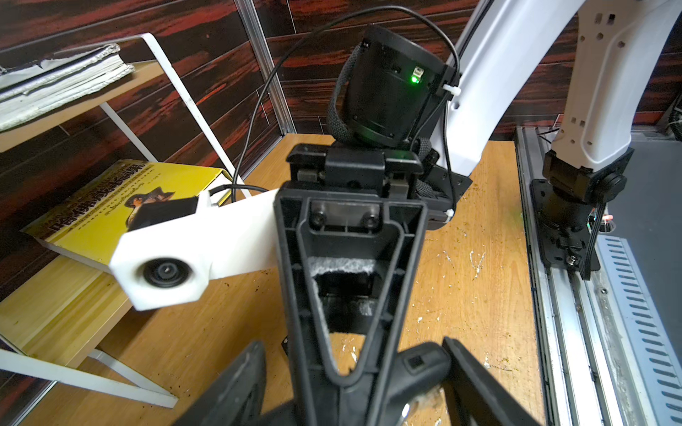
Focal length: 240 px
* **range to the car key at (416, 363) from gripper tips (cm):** 2.8
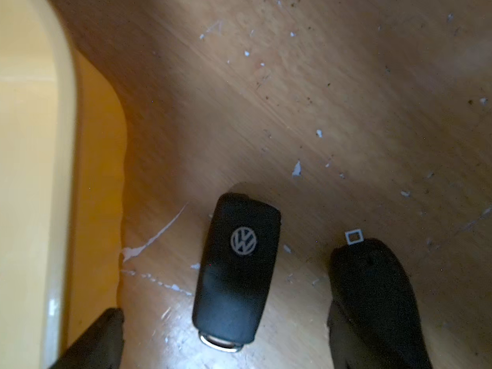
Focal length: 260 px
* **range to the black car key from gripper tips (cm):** 2.9
